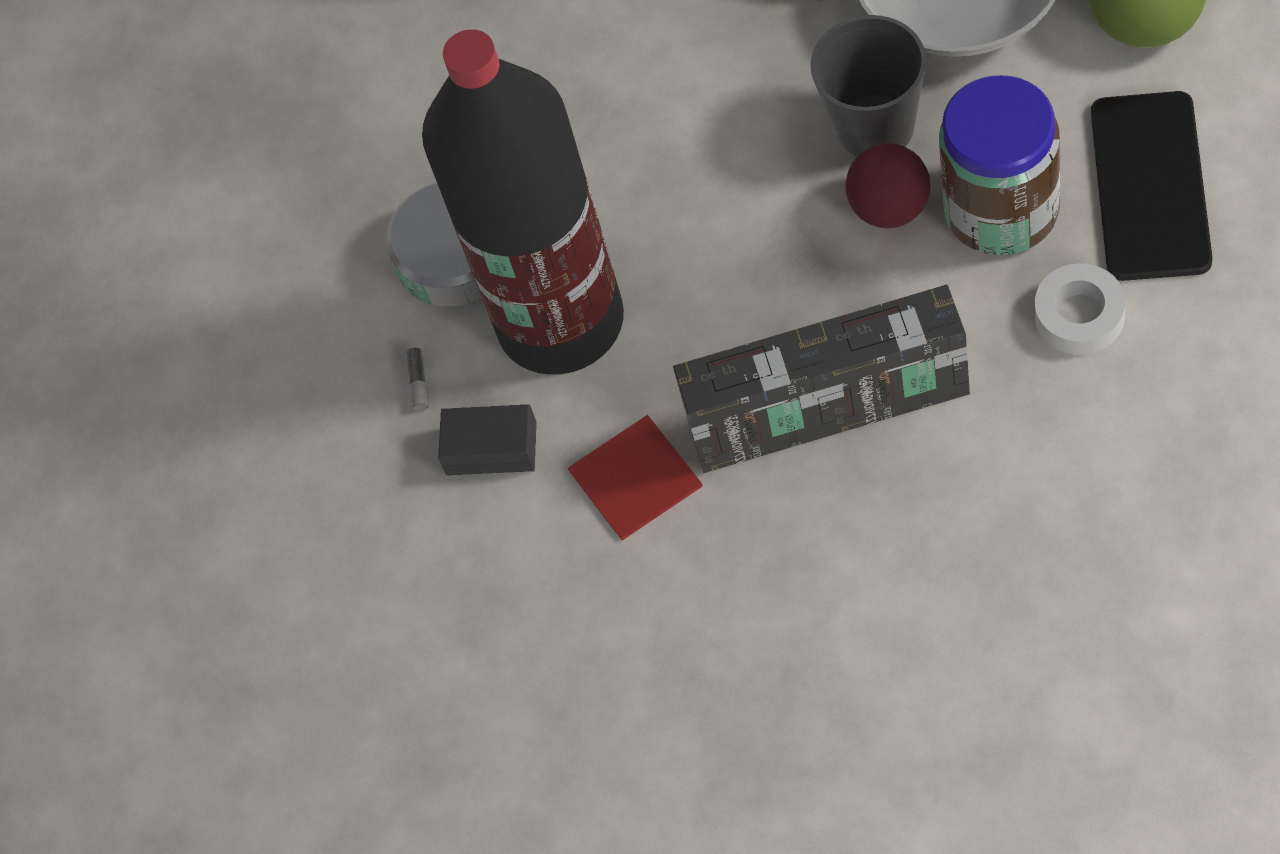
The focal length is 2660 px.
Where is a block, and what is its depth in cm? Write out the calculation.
Pixel: (487, 439)
Opposite edges: (439, 442), (535, 437)
Span in the image = sqrt((535 - 439)**2 + (442 - 437)**2) = 96 px
Actual span ~ 6.3 cm
Depth = focal length * actual span / span in the image = 2660 * 6.3 / 96 = 174.6 cm
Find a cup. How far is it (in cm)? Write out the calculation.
Pixel: (870, 79)
Opposite edges: (858, 16), (884, 142)
Span in the image = sqrt((884 - 858)**2 + (142 - 16)**2) = 129 px
Actual span ~ 8.6 cm
Depth = focal length * actual span / span in the image = 2660 * 8.6 / 129 = 177.3 cm
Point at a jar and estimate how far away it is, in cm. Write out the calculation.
Pixel: (1000, 165)
Opposite edges: (999, 75), (999, 254)
Span in the image = 254 - 75 = 179 px
Actual span ~ 12.3 cm
Depth = focal length * actual span / span in the image = 2660 * 12.3 / 179 = 182.8 cm
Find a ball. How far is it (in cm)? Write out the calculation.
Pixel: (887, 185)
Opposite edges: (869, 148), (906, 223)
Span in the image = sqrt((906 - 869)**2 + (223 - 148)**2) = 84 px
Actual span ~ 5.5 cm
Depth = focal length * actual span / span in the image = 2660 * 5.5 / 84 = 174.2 cm
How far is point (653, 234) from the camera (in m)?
1.812
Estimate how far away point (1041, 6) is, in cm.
182.2
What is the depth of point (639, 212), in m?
1.821
